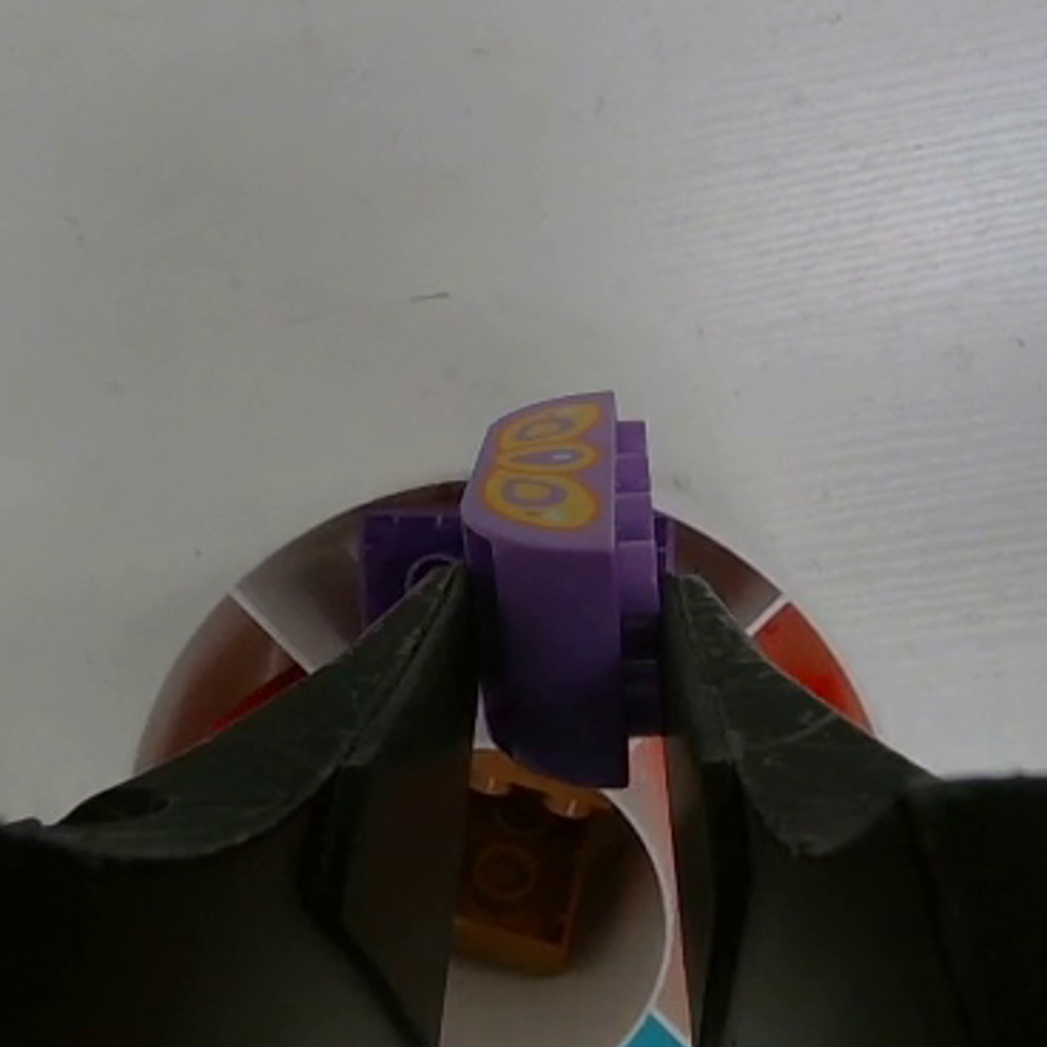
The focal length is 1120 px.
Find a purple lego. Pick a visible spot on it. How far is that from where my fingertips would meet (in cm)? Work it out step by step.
Where the fingertips would meet: at (564, 595), depth ≈ 14.9 cm
Purple lego: at (559, 522), depth ≈ 13.3 cm
Forward = object depth − fingertip depth = 13.3 − 14.9 = -1.6 cm
Right of the fingertips ≈ 0.0 cm
Down from the fingertips ≈ -1.1 cm
Straight-line distance = √(forward² + right² + down²) = √((-1.6)² + 0.0² + (-1.1)²) = 1.9 cm
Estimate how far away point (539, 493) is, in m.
0.141
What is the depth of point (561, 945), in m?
0.212
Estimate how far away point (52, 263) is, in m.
0.297
